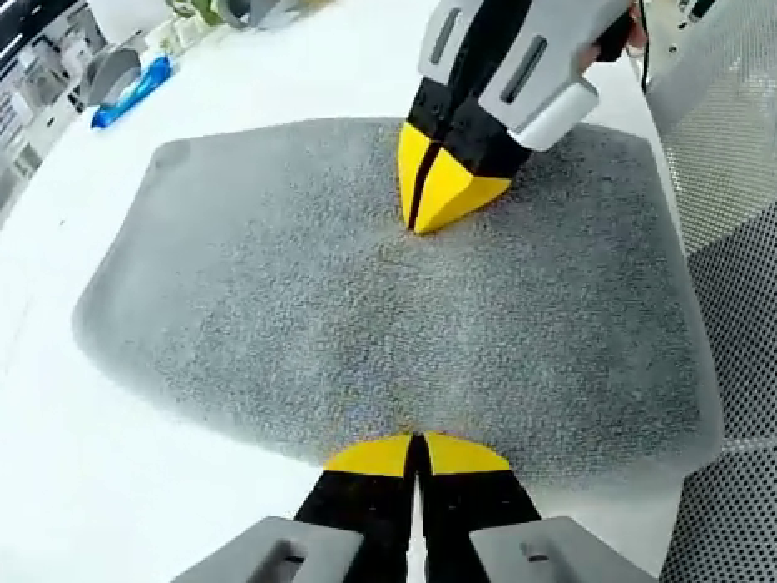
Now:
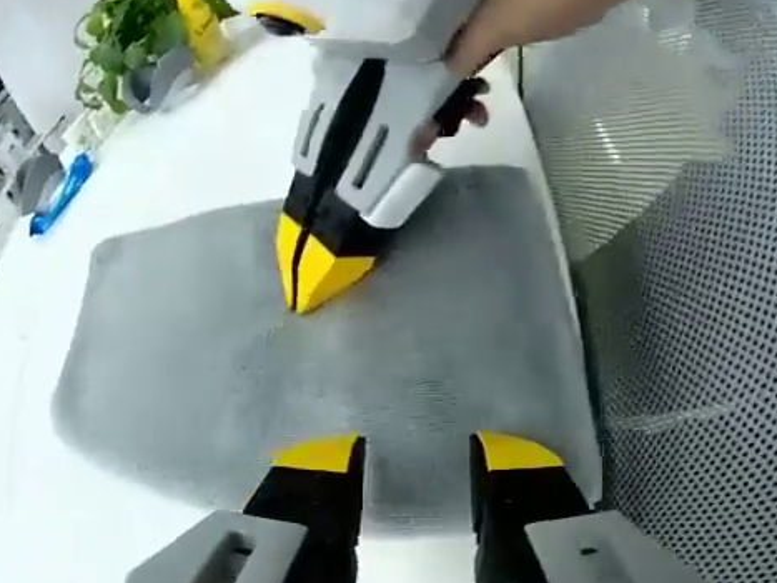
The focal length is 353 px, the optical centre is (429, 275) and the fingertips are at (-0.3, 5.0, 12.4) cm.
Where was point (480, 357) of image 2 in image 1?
[611, 317]
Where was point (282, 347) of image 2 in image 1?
[391, 267]
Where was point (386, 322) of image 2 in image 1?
[517, 256]
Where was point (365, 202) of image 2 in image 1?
[515, 118]
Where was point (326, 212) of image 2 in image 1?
[467, 124]
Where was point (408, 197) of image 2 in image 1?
[563, 119]
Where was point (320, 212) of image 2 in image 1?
[456, 125]
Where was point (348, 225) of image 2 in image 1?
[492, 142]
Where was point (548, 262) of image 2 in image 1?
[672, 236]
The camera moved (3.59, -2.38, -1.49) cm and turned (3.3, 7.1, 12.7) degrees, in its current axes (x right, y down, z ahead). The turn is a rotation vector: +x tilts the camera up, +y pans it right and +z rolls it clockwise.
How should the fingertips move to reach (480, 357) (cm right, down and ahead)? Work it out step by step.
In image 1: (611, 317)
Lens distortion: too large to triangulate
Depth by eye ≈ 15.4 cm
Right of the camera = (x - centre x) * depth / focal length = (480 - 429) * 15.4 / 353 = 2.2 cm
Down from the camera = (y - centre y) * depth / focal length = (357 - 275) * 15.4 / 353 = 3.6 cm
From the fingertips = (right, down, depth) - fingertips = (2.2, 3.6, 15.4) - (-0.3, 5.0, 12.4) = (2.5, -1.4, 3.0) cm
Between the fingers? no
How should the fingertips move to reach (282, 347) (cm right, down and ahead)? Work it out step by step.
In image 1: (391, 267)
Lens distortion: too large to triangulate
Depth by eye ≈ 16.7 cm
Right of the camera ≈ -7.6 cm
Down from the camera ≈ 3.7 cm
From the fingertips = (right, down, depth) - fingertips = (-7.6, 3.7, 16.7) - (-0.3, 5.0, 12.4) = (-7.3, -1.3, 4.3) cm
Between the fingers? no
